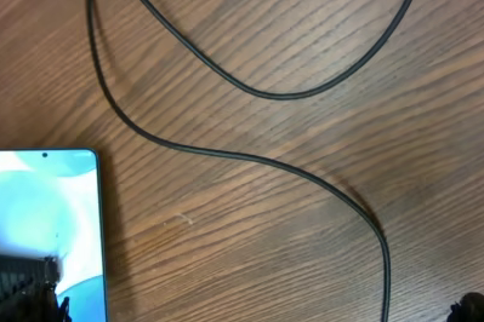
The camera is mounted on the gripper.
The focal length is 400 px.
### how far from the phone near (x=43, y=182) are the gripper tips right now
(A) 22 inches
(B) 11 inches
(C) 3 inches
(D) 5 inches
B

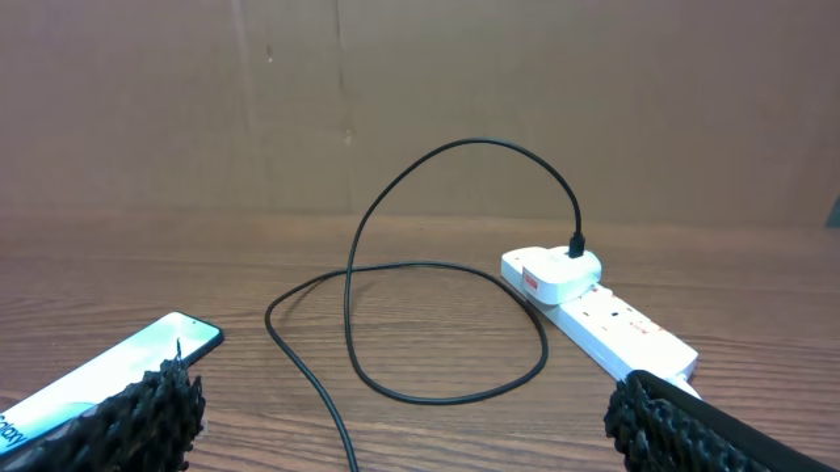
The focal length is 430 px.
### how far from the phone are the gripper tips right now
(A) 20 inches
(B) 10 inches
(C) 14 inches
(D) 29 inches
C

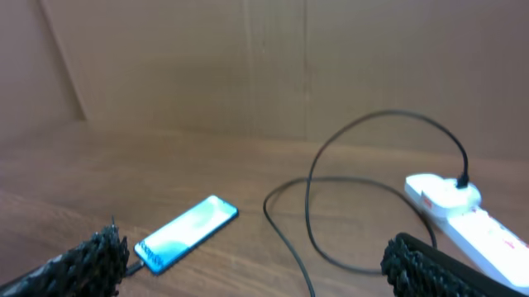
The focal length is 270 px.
### how far from the phone are the gripper tips right now
(A) 14 inches
(B) 24 inches
(C) 5 inches
(D) 8 inches
A

